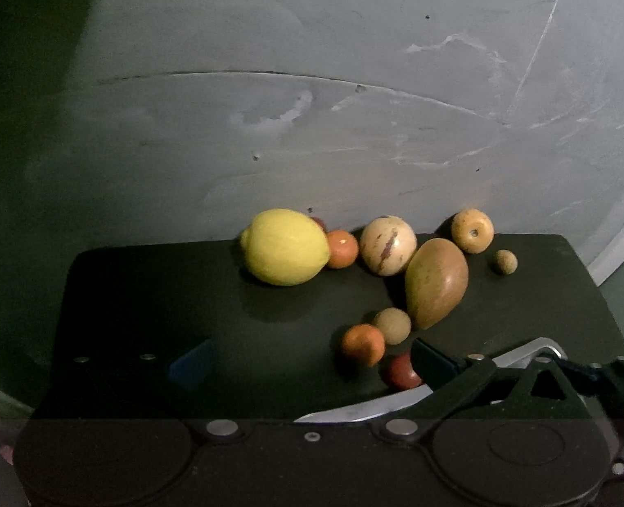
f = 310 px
<question>How much is the distance from the small tan ball near 505,262 to the round yellow-orange fruit near 471,230?</question>
<answer>59mm.</answer>
<question>Estimate the distance that separates pixel 258,316 and the big brown pointed fruit near 436,282.</question>
<answer>138mm.</answer>
<question>Tell me if the grey scratched wall near 309,127 is beyond 80mm from the camera.</question>
<answer>Yep.</answer>
<question>Where along the depth axis is the small tan ball near 505,262, counting from the camera?</question>
<answer>300mm.</answer>
<question>Estimate the camera's range to the big brown pointed fruit near 436,282.</question>
<answer>226mm.</answer>
<question>Looking at this photo, what's the depth of the big yellow lemon near 285,247?</question>
<answer>219mm.</answer>
<question>Next: the round yellow-orange fruit near 471,230 or the small orange fruit near 342,248, which is closer to the camera?</question>
<answer>The small orange fruit.</answer>
